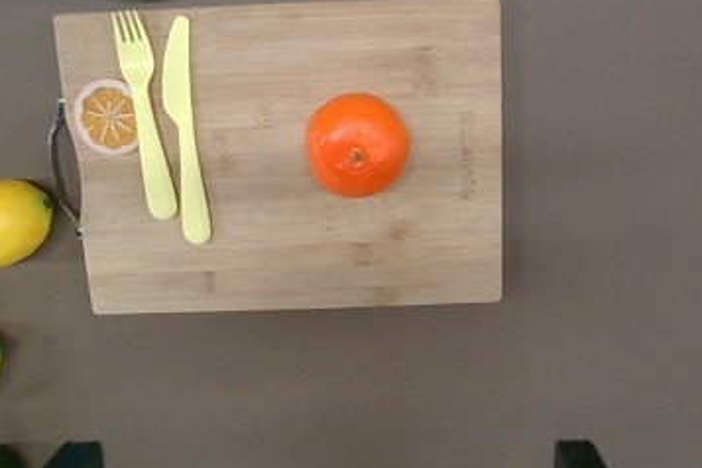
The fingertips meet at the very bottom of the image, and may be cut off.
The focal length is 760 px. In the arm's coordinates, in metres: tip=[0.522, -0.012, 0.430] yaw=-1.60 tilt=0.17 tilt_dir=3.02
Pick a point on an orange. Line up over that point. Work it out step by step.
Orange: pixel (358, 136)
Where the gripper would land: (373, 120)
Offset right in the picture ≈ -0.011 m
Offset up in the picture ≈ -0.010 m
Picture right, in the arm's axes = (cos(yaw), sin(yaw)) = (cos(-1.60), sin(-1.60)) = (-0.029, -1.000)
Picture up, in the arm's axes = (-sin(yaw), cos(yaw)) = (1.000, -0.029)
Move = offset right × picture right + offset up × picture up = -0.011 × (-0.029, -1.000) + (-0.010) × (1.000, -0.029) = (-0.010, 0.011) m
Goal = tip + move = (0.522, -0.012) + (-0.010, 0.011) = (0.512, -0.001) m
Length of the move = √((-0.010)² + 0.011²) = 0.015 m
Lined up before moving (within 0.02 m)? 0.015 < 0.02, so yes
